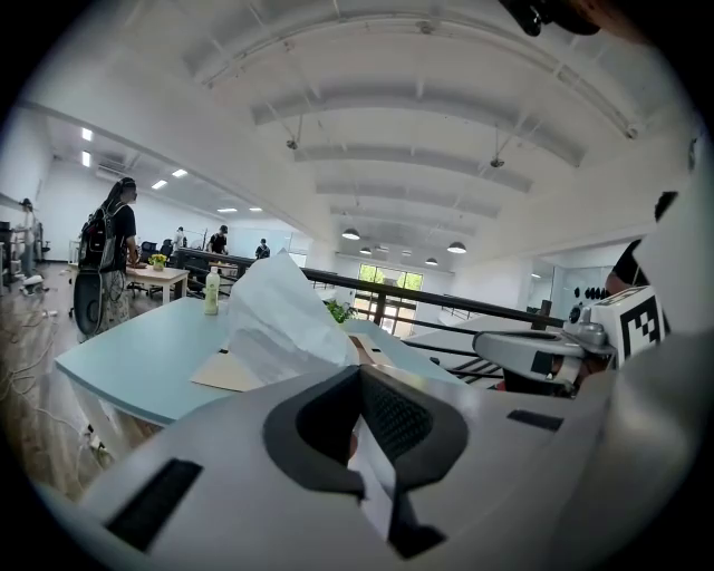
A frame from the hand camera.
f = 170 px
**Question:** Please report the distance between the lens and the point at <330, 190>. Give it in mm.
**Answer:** 4857 mm.

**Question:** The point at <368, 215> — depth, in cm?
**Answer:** 584.0 cm.

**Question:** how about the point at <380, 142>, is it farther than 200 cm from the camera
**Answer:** Yes.

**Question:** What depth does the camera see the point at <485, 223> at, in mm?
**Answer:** 4660 mm.

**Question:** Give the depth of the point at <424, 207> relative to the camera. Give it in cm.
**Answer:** 480.8 cm.

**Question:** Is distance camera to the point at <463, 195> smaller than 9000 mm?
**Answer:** Yes.

